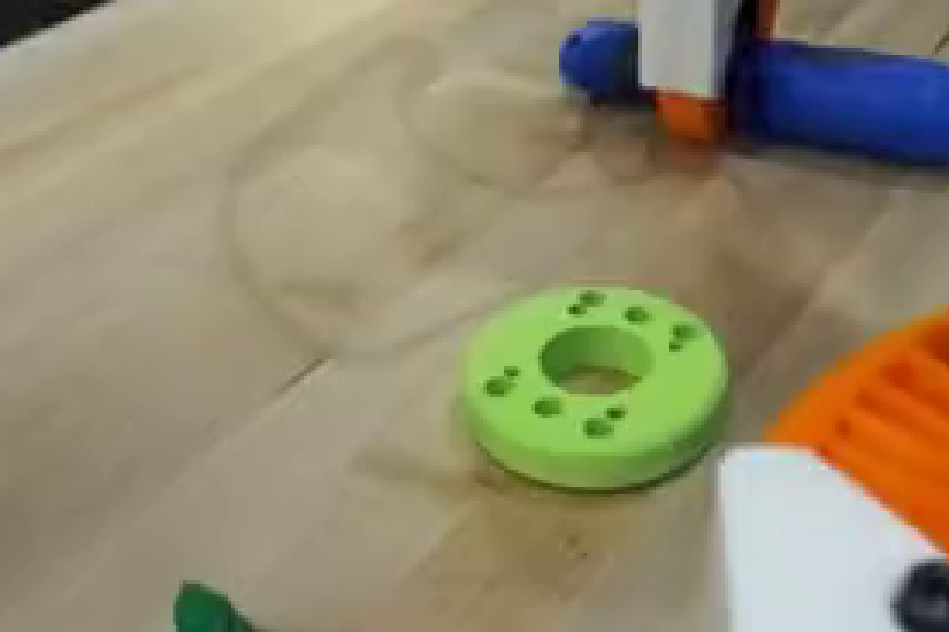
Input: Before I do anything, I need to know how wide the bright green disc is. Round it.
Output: around 0.09 metres
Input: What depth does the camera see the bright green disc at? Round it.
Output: around 0.39 metres
